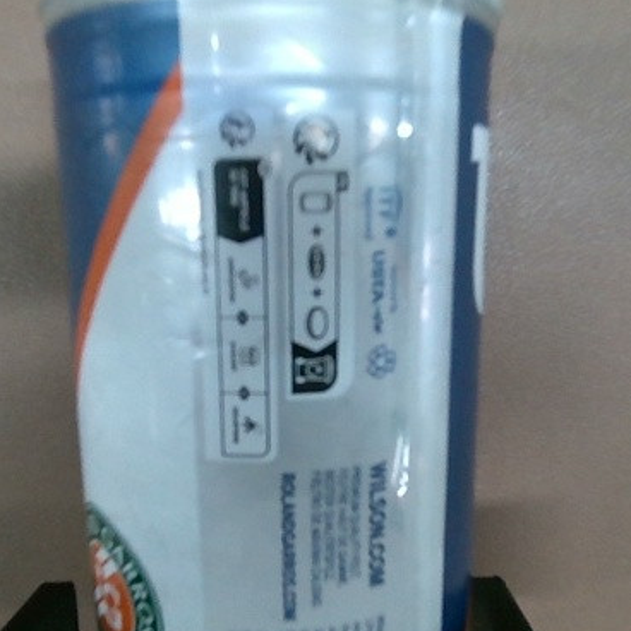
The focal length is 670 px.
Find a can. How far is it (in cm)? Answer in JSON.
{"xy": [273, 98], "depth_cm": 9.1}
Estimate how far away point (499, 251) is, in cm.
15.9
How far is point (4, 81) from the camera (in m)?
0.15
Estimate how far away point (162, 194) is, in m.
0.09
